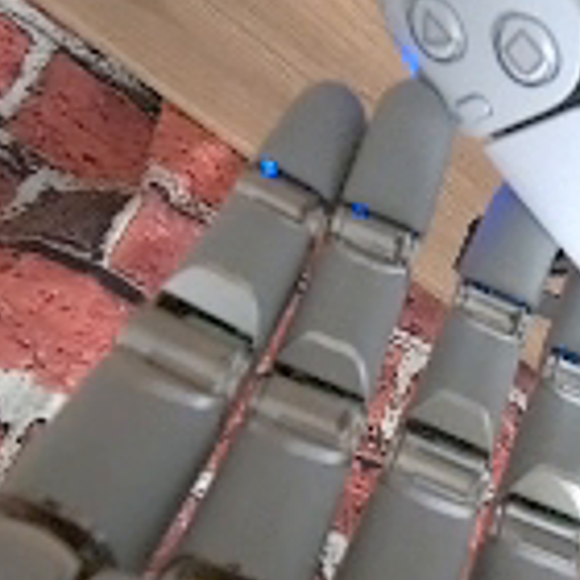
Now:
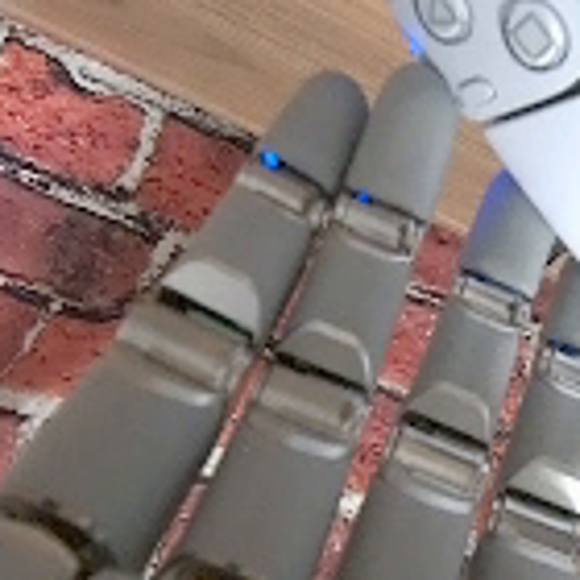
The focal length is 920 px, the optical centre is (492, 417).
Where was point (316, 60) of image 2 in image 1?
[257, 34]
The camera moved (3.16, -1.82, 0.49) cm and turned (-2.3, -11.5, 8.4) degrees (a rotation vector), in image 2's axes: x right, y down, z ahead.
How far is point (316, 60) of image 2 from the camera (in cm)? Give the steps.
In image 1: (257, 34)
Lens distortion: small, but non-square pixels can throw off triangulation
Depth ≈ 45.4 cm
